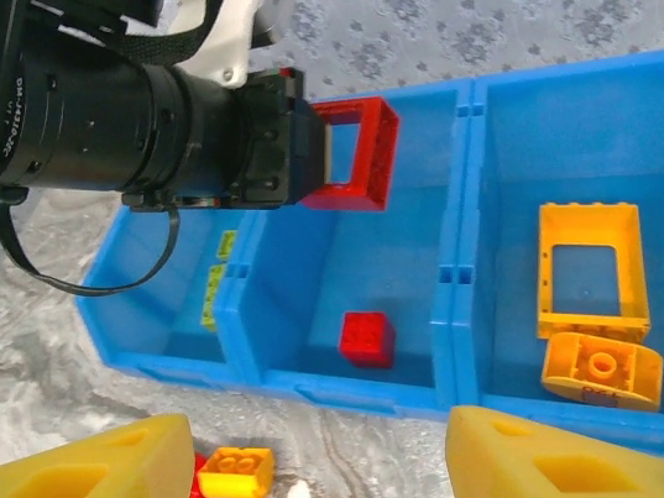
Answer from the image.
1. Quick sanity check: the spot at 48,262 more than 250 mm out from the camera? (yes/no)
yes
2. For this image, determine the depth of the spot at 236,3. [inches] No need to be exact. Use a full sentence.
The camera is separated from the spot at 236,3 by 9 in.
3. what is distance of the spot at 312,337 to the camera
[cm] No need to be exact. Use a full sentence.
The distance between the lens and the spot at 312,337 is 41 cm.
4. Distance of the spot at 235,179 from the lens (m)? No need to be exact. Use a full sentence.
In camera coordinates, the spot at 235,179 has a depth of 0.23 m.
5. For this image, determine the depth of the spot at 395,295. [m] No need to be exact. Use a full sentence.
The camera sees the spot at 395,295 at a depth of 0.41 m.
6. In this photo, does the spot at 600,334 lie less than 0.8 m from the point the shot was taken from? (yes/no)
yes
